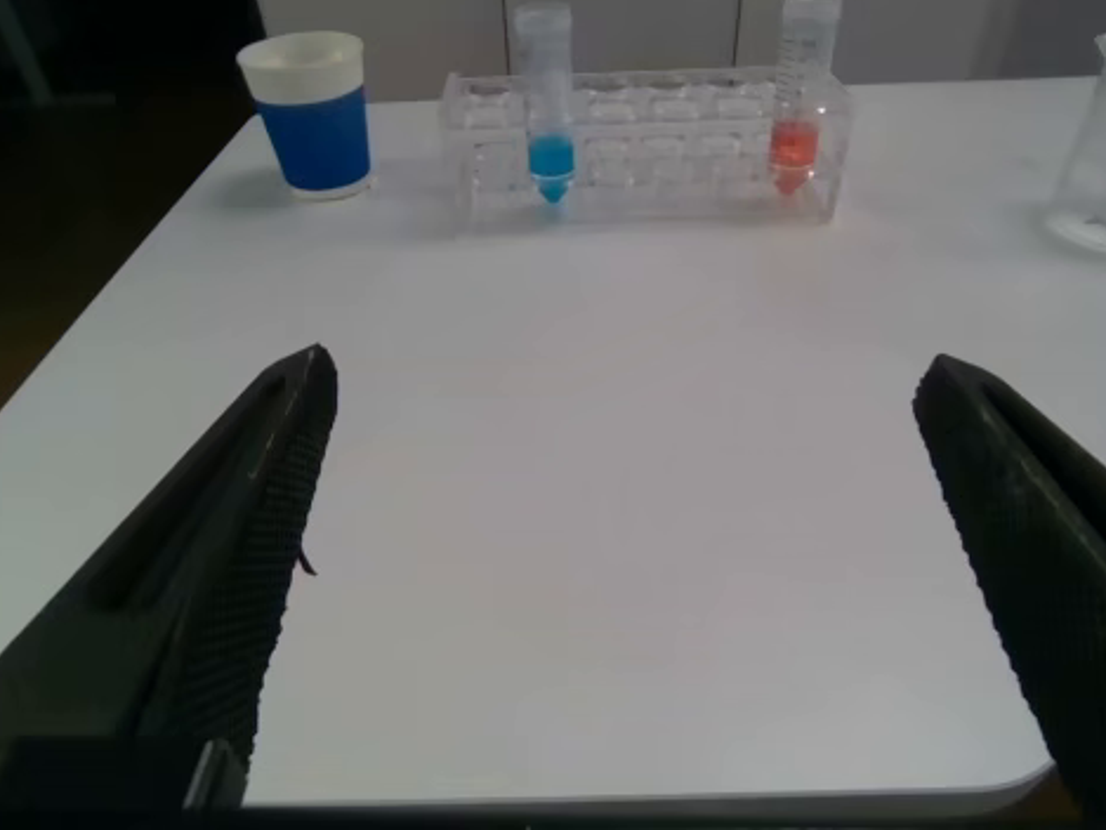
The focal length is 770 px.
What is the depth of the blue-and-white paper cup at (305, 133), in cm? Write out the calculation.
True span ≈ 10.5 cm
Edges: (299, 35), (309, 197)
Apparent span = √((309 − 299)² + (197 − 35)²) = 162 px
Distance from the camera = focal length × true span / apparent span = 770 × 10.5 / 162 = 49.9 cm
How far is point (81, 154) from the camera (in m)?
2.599
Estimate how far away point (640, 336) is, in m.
0.387
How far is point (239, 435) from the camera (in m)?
0.089
